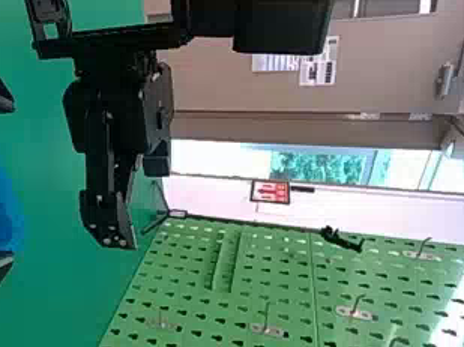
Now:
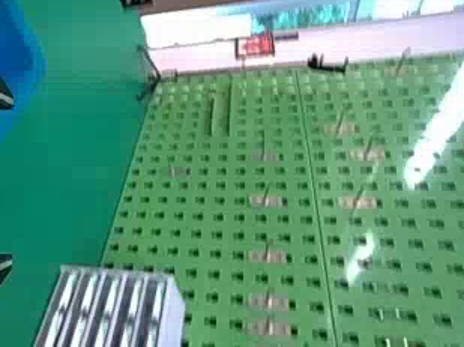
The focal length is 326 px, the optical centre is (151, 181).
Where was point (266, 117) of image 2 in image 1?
[273, 280]
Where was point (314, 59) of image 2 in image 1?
[329, 228]
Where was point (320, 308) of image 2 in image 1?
out of view
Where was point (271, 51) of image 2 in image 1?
[285, 202]
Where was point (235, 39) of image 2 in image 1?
[252, 180]
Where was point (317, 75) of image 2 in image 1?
[331, 244]
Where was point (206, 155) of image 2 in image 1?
[202, 313]
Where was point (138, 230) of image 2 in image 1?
out of view
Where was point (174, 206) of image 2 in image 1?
out of view
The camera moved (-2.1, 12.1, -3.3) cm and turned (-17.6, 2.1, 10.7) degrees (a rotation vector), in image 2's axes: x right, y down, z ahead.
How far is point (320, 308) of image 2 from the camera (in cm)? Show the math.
Match in image 1: out of view, so can't triangulate
Depth ≈ 61.4 cm
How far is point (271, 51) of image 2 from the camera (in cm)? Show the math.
Match in image 1: (285, 202)
Lens distortion: small
Corrected for the turn = (285, 202) rotated by (17.6, -2.1, -10.7) degrees = (268, 76)
Shift in y = 76 - 51 = 25 px
Pixels from centre = 76 - 181 = -105 px
Depth = (focal length * move down - pixels from centre * move ahead) / shift = (326 * 12.1 - (-105) * (-3.3)) / 25 = (3944.6 - 346.5) / 25 = 3598.1 / 25 = 143.9 cm
